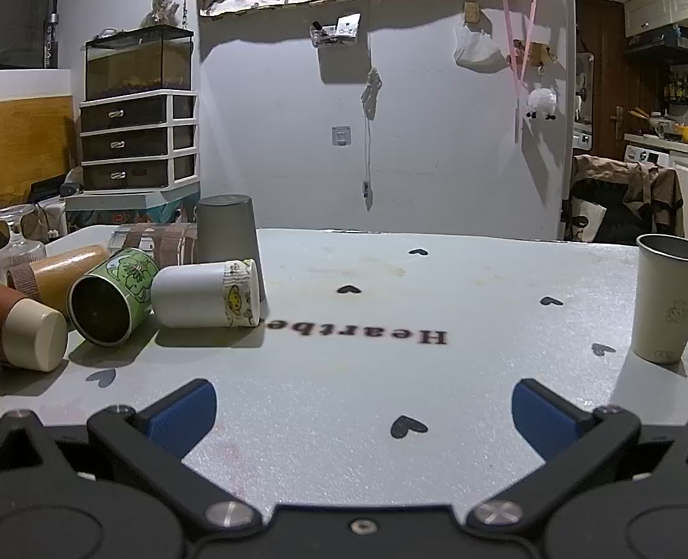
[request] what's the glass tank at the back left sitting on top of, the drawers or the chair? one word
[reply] Drawers
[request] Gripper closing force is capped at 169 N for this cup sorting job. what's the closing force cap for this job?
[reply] 169 N
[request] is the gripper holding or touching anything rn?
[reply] No, the jaws are open with nothing between them.
[request] Please compute the straight-line distance between the grey cup at (227, 229) and the point at (10, 325). Give it in m.
[reply] ~0.23 metres.
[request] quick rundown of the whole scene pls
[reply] A white tabletop with dark heart prints and some lettering, seen from just behind an open gripper. Several cups lie on their sides at the left, with a grey one standing behind them and another cup upright at the right edge. Behind the table there's a pale wall, a drawer unit with a glass tank on top, and part of a kitchen.
